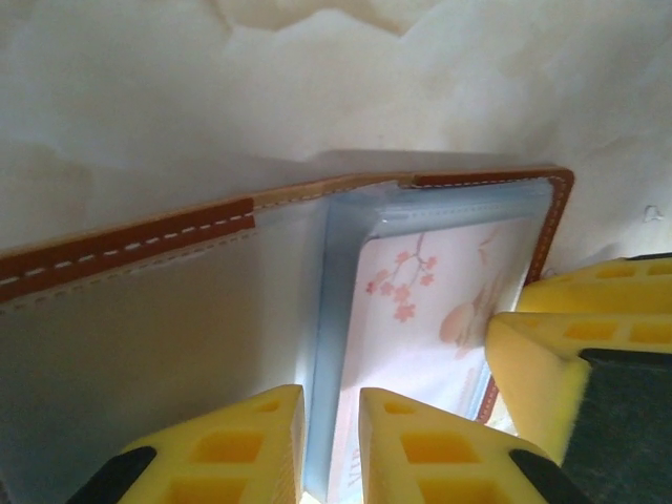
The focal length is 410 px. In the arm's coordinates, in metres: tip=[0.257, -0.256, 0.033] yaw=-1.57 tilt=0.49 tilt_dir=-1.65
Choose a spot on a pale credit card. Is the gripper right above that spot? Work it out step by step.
Pale credit card: pixel (441, 305)
Where the gripper would land: (307, 369)
Error right in the image ≈ 0.036 m
Error up in the image ≈ 0.013 m
Image right, in the arm's axes = (cos(yaw), sin(yaw)) = (cos(-1.57), sin(-1.57)) = (0.001, -1.000)
Image up, in the arm's axes = (-sin(yaw), cos(yaw)) = (1.000, 0.001)
Move = error right * image right + error up * image up = 0.036 * (0.001, -1.000) + 0.013 * (1.000, 0.001) = (0.013, -0.036) m
New position = tip + move = (0.257, -0.256) + (0.013, -0.036) = (0.270, -0.292) m
Length of the move = sqrt(0.013^2 + (-0.036)^2) = 0.038 m
Lined up (within 0.02 m)? 0.038 >= 0.02, so no
